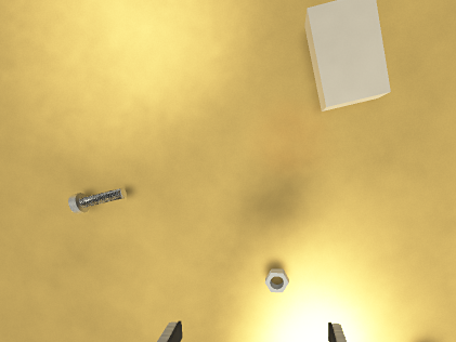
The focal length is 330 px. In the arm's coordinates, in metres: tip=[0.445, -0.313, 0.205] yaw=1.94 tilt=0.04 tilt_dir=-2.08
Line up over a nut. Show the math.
Nut: at (273, 286)
Going straight down, the gripper lands at: (269, 250)
Error right in the picture ~ 0.003 m
Error up in the picture ~ -0.028 m
Picture right, in the arm's axes = (cos(yaw), sin(yaw)) = (cos(1.94), sin(1.94)) = (-0.361, 0.933)
Picture up, in the arm's axes = (-sin(yaw), cos(yaw)) = (-0.933, -0.361)
Move = error right * picture right + error up * picture up = 0.003 * (-0.361, 0.933) + (-0.028) * (-0.933, -0.361) = (0.025, 0.013) m
Goal = tip + move = (0.445, -0.313) + (0.025, 0.013) = (0.470, -0.300) m
Distance to move = sqrt(0.025**2 + 0.013**2) = 0.028 m
Lined up before moving (within 0.02 m)? 0.028 >= 0.02, so no
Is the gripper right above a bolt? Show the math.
Bolt: at (87, 201)
Going straight down, the gripper lands at: (269, 250)
Error right in the picture ~ -0.135 m
Error up in the picture ~ 0.039 m
Picture right, in the arm's axes = (cos(yaw), sin(yaw)) = (cos(1.94), sin(1.94)) = (-0.361, 0.933)
Picture up, in the arm's axes = (-sin(yaw), cos(yaw)) = (-0.933, -0.361)
Move = error right * picture right + error up * picture up = -0.135 * (-0.361, 0.933) + 0.039 * (-0.933, -0.361) = (0.012, -0.140) m
Goal = tip + move = (0.445, -0.313) + (0.012, -0.140) = (0.457, -0.453) m
Distance to move = sqrt(0.012**2 + (-0.140)**2) = 0.141 m
Lined up (within 0.02 m)? 0.141 >= 0.02, so no
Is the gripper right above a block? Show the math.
Block: at (347, 51)
Going straight down, the gripper lands at: (269, 250)
Error right in the picture ~ 0.049 m
Error up in the picture ~ 0.138 m
Picture right, in the arm's axes = (cos(yaw), sin(yaw)) = (cos(1.94), sin(1.94)) = (-0.361, 0.933)
Picture up, in the arm's axes = (-sin(yaw), cos(yaw)) = (-0.933, -0.361)
Move = error right * picture right + error up * picture up = 0.049 * (-0.361, 0.933) + 0.138 * (-0.933, -0.361) = (-0.146, -0.004) m
Goal = tip + move = (0.445, -0.313) + (-0.146, -0.004) = (0.299, -0.317) m
Distance to move = sqrt((-0.146)**2 + (-0.004)**2) = 0.146 m
Lined up (within 0.02 m)? 0.146 >= 0.02, so no
